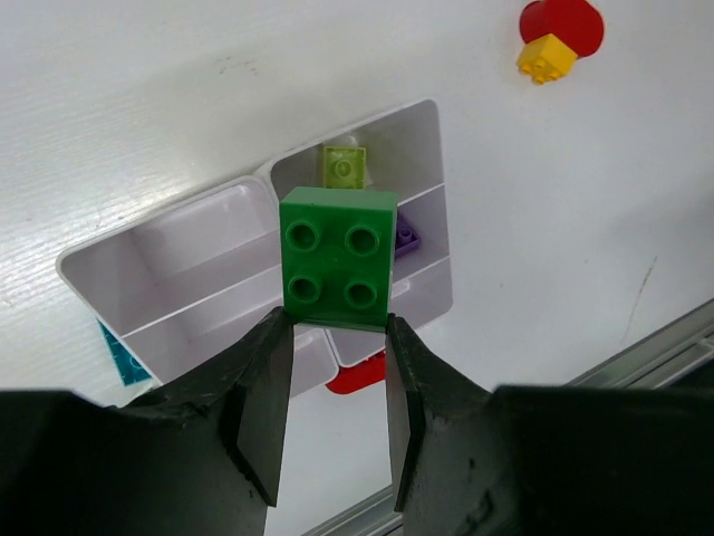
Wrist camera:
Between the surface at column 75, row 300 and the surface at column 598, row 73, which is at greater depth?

The surface at column 598, row 73 sits farther back.

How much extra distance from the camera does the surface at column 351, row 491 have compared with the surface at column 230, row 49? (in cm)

About 10.1 centimetres.

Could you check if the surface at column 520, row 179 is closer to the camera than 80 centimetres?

yes

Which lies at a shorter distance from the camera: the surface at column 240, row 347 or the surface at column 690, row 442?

the surface at column 690, row 442

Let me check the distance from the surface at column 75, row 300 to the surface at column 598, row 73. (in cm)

Looks like 47.7 centimetres.

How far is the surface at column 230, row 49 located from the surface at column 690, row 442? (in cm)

It's about 34.1 centimetres.

